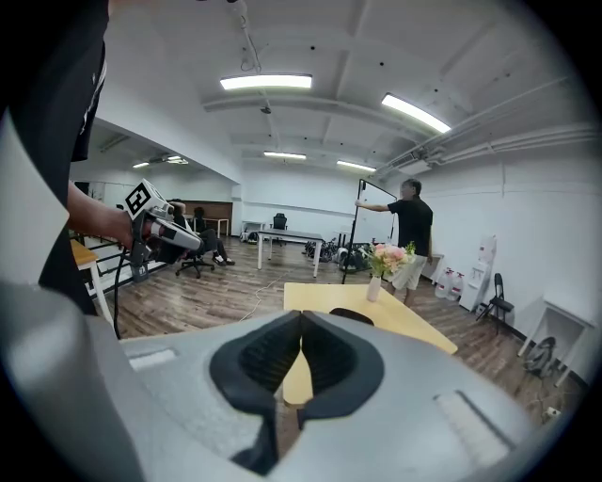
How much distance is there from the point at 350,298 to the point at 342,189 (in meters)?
5.445

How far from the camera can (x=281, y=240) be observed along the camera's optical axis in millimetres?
5896

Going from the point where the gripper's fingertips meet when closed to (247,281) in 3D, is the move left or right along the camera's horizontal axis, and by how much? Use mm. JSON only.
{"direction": "left", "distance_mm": 900}

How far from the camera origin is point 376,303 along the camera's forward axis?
645 mm

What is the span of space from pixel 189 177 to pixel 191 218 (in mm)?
1877

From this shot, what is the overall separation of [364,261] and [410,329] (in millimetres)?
3400

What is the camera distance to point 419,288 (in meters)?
2.471

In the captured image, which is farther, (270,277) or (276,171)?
(276,171)

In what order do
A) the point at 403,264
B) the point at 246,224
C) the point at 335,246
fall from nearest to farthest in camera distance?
the point at 403,264
the point at 335,246
the point at 246,224

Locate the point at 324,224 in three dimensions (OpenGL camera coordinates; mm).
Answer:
(950, 631, -5625)

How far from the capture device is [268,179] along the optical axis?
5.417 m

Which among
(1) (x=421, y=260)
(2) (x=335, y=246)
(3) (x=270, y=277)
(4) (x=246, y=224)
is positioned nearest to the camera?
(1) (x=421, y=260)

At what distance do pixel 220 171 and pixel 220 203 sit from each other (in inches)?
78.20

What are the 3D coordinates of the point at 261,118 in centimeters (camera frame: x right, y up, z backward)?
(-102.9, 318.6, -294.1)

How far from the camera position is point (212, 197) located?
526.2cm

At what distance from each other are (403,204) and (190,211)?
24.103 ft

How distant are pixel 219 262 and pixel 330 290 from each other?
2521 millimetres

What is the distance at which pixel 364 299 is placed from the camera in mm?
679

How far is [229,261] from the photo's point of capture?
281.0 cm

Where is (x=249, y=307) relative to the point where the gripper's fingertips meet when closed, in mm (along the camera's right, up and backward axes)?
(-640, -789, -1508)

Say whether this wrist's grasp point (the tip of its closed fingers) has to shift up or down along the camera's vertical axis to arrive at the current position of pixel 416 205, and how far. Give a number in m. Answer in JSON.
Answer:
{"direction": "up", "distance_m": 0.419}

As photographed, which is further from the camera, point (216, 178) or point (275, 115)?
point (216, 178)

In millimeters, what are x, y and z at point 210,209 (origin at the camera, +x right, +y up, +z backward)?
(-3960, 1335, -5452)

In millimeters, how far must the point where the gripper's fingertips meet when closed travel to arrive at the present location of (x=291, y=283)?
725

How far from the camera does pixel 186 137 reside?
2.158 meters

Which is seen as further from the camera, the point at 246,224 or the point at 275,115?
the point at 246,224

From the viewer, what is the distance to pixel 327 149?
409.3 centimetres
